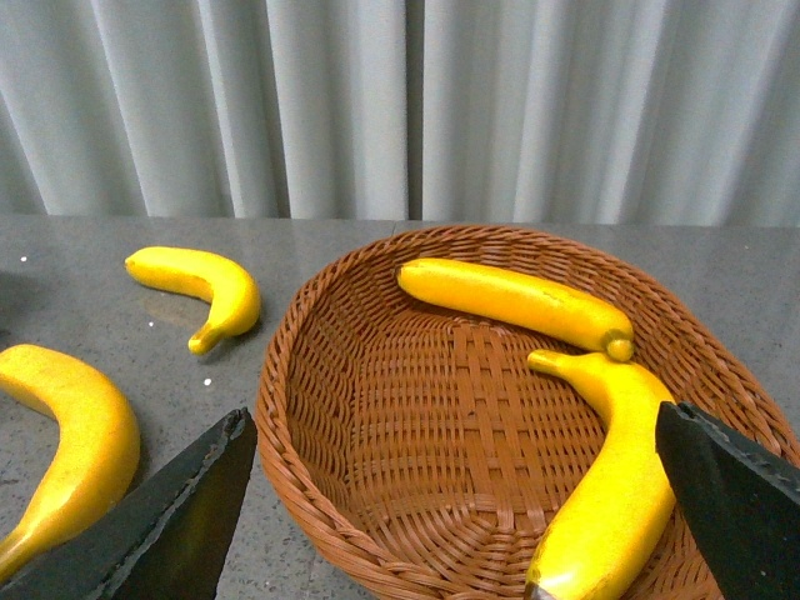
Which way should the wrist camera pan, right or left, to push the smooth bright-yellow banana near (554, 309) out of the image soonest? -> left
Suppose the arm on whichever side of the frame is closer handles the smooth bright-yellow banana. Is that the right-side arm? -> yes
